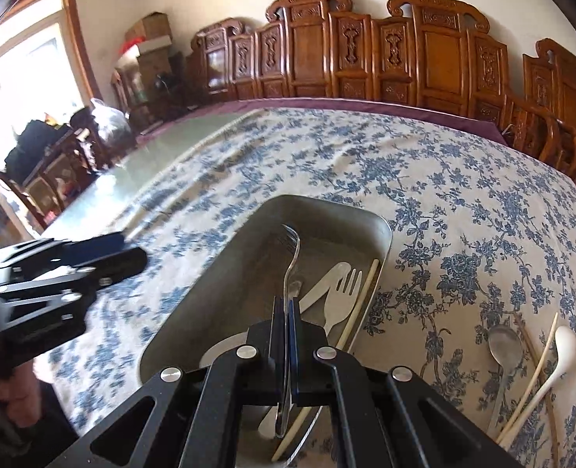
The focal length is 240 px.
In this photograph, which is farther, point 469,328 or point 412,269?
point 412,269

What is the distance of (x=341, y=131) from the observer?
18.22 inches

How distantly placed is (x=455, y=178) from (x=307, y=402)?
380 mm

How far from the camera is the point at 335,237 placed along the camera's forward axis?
235mm

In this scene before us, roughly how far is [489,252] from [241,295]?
27.7 centimetres

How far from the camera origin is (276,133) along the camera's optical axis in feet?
1.64

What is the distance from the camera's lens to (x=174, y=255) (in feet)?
0.91

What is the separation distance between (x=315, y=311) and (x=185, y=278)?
146mm

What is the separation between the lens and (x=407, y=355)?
15.5 centimetres

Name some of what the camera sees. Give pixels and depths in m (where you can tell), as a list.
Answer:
- metal spoon [504,349]
- metal fork [286,286]: 0.215 m
- white plastic fork [342,298]: 0.199 m
- white ceramic spoon [561,353]
- metal tray [381,232]: 0.194 m

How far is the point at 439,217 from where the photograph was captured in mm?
252

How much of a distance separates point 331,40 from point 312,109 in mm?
778

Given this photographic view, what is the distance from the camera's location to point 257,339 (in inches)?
3.47

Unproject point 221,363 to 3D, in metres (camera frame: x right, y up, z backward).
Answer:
(-0.022, -0.042, -0.068)

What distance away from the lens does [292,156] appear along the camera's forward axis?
408 mm

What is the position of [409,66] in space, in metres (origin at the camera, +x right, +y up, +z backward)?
(0.577, 0.806, -0.839)

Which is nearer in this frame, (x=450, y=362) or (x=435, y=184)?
(x=450, y=362)

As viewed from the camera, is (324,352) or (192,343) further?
(192,343)
